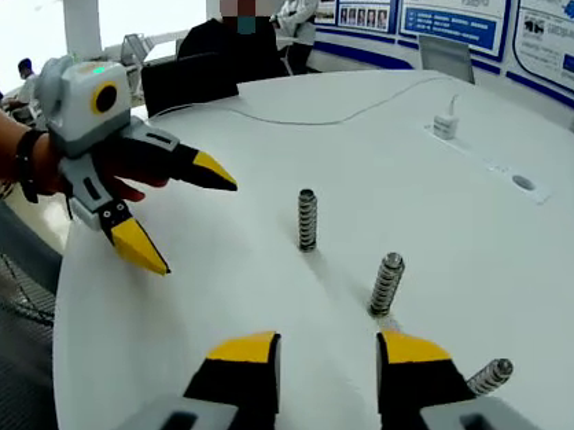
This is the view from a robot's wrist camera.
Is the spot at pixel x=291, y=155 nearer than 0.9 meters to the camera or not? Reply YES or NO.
YES.
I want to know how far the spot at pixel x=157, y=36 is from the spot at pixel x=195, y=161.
It's about 4472 millimeters.
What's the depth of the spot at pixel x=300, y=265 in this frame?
240 millimeters.
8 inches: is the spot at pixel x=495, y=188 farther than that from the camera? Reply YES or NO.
YES.
